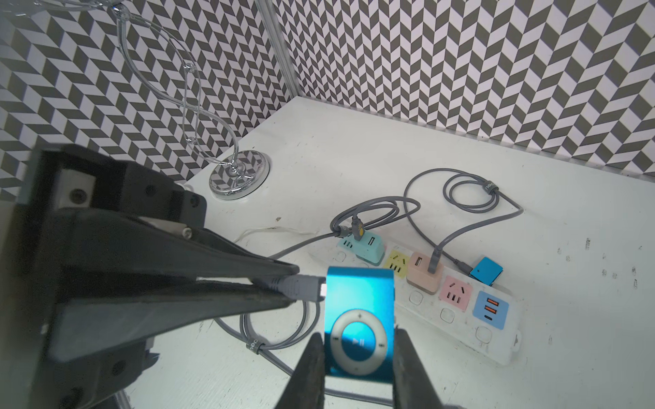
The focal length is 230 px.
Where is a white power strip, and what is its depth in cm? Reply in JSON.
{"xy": [496, 343], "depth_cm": 26.8}
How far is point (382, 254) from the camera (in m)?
0.346
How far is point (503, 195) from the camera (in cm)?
41.6
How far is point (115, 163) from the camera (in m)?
0.116
